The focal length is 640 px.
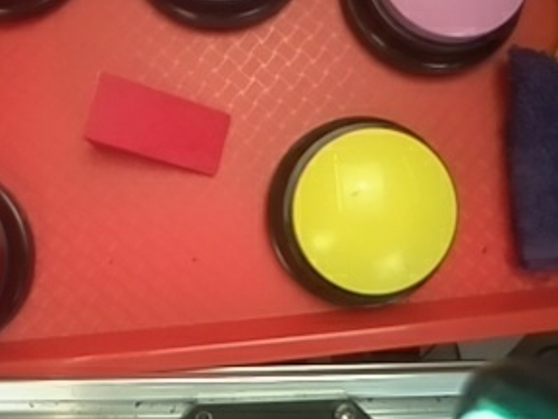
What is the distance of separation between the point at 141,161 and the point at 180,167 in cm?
1.9

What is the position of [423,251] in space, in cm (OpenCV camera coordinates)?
(6.2, 1.8, 27.5)

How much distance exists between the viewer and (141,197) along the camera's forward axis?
0.954 ft

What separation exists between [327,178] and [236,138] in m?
0.052

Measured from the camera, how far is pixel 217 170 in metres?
0.294

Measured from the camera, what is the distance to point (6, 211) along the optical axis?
0.889 feet

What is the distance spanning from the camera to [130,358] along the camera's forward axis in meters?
0.275

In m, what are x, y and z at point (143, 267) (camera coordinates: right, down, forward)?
(-0.062, 0.026, 0.289)

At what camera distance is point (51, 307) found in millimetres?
284

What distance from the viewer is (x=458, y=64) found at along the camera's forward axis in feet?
0.988

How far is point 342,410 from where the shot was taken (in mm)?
270

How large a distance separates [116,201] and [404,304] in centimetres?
14.2

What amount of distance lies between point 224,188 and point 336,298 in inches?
2.81

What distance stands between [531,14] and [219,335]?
21.5 centimetres

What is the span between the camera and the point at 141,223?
0.952 feet

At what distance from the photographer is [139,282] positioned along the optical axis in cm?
28.9

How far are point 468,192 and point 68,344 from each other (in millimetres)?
199

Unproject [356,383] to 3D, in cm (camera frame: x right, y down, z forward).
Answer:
(3.5, 7.7, 28.2)
